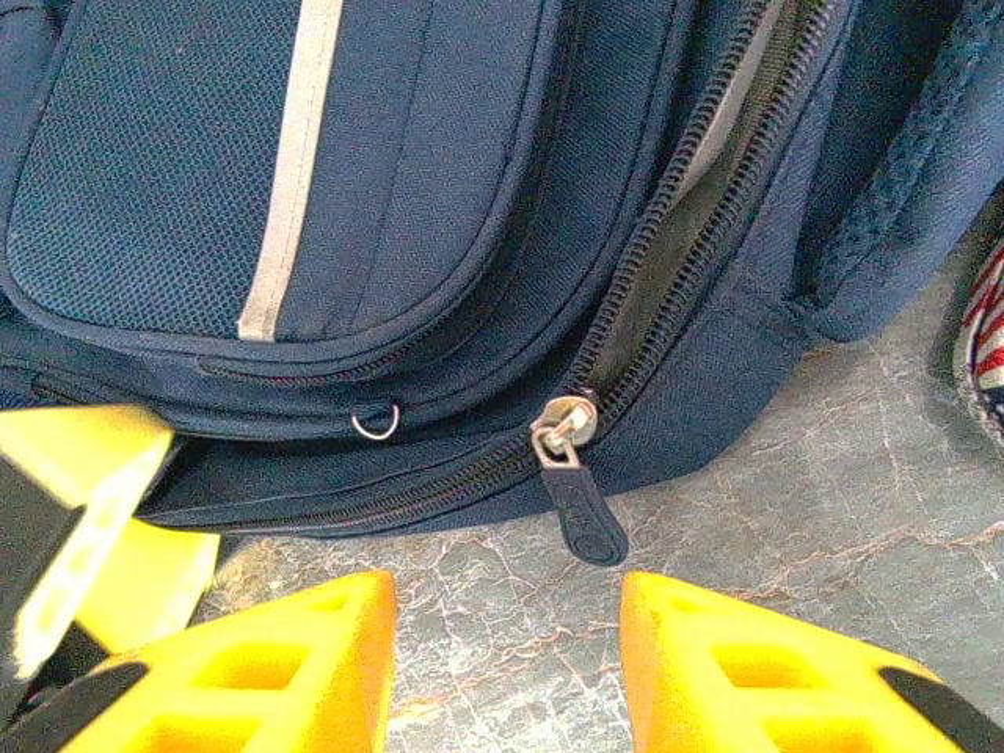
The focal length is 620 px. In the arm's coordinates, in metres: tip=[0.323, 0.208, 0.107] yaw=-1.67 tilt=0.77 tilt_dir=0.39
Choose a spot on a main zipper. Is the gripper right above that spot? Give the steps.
Main zipper: pixel (570, 421)
Going straight down, the gripper lands at: (641, 555)
Offset right in the picture ≈ 0.002 m
Offset up in the picture ≈ 0.030 m
Picture right, in the arm's axes = (cos(yaw), sin(yaw)) = (cos(-1.67), sin(-1.67)) = (-0.099, -0.995)
Picture up, in the arm's axes = (-sin(yaw), cos(yaw)) = (0.995, -0.099)
Move = offset right · picture right + offset up · picture up = 0.002 · (-0.099, -0.995) + 0.030 · (0.995, -0.099) = (0.030, -0.005) m
New position = tip + move = (0.323, 0.208) + (0.030, -0.005) = (0.353, 0.203) m
Distance to move = √(0.030² + (-0.005)²) = 0.030 m
Lined up (within 0.02 m)? 0.030 ≥ 0.02, so no
